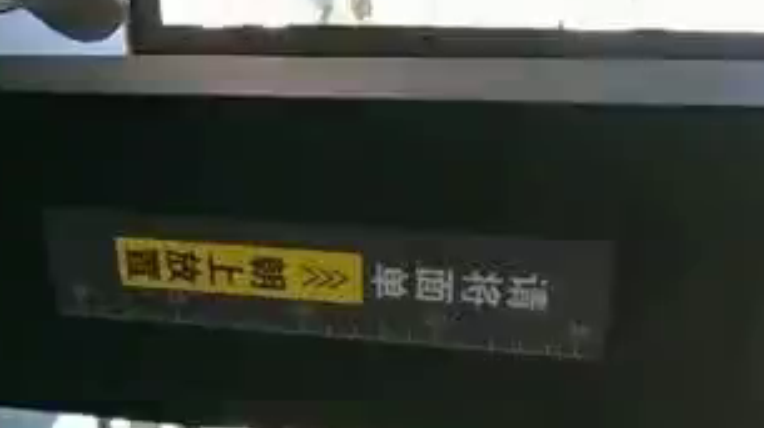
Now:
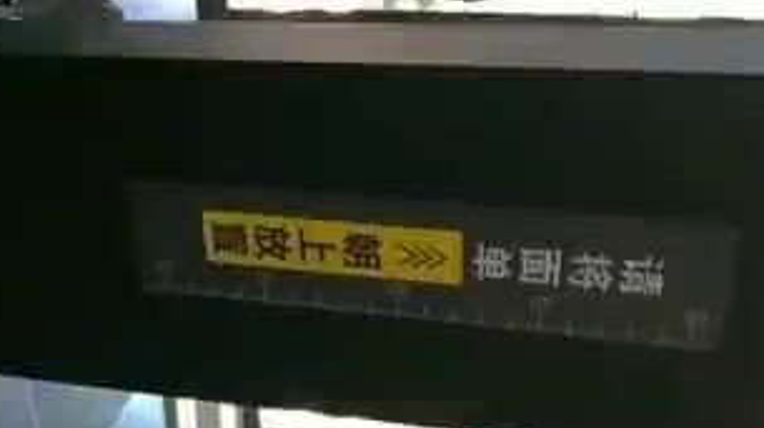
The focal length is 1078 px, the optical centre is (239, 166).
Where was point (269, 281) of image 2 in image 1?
[180, 303]
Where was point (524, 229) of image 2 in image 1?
[418, 249]
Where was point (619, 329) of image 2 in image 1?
[508, 342]
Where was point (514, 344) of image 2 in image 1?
[413, 358]
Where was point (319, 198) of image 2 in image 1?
[225, 223]
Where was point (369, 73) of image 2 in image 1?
[269, 106]
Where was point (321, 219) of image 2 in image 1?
[228, 242]
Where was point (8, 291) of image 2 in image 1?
out of view
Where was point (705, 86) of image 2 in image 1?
[577, 116]
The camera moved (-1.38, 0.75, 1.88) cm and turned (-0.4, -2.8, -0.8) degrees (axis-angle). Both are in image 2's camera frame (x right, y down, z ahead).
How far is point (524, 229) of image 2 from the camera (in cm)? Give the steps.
Same point in image 1: (418, 249)
Lens distortion: small
With the camera's turn undone = (418, 249) rotated by (0.4, 2.8, 0.8) degrees = (471, 245)
Shift in x = 471 - 524 = -53 px
Pixels from centre = 471 - 239 = 232 px
Depth = (focal length · move right - pixels from centre · move ahead) / shift = (1078 · (-1.38) - 232 · 1.88) / (-53) = (-1487.64 - 436.16) / (-53) = -1923.8 / (-53) = 36.3 cm
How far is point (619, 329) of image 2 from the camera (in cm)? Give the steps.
Same point in image 1: (508, 342)
Lens distortion: small
With the camera's turn undone = (508, 342) rotated by (0.4, 2.8, 0.8) degrees = (562, 341)
Shift in x = 562 - 619 = -57 px
Pixels from centre = 562 - 239 = 323 px
Depth = (focal length · move right - pixels from centre · move ahead) / shift = (1078 · (-1.38) - 323 · 1.88) / (-57) = (-1487.64 - 607.24) / (-57) = -2094.88 / (-57) = 36.8 cm
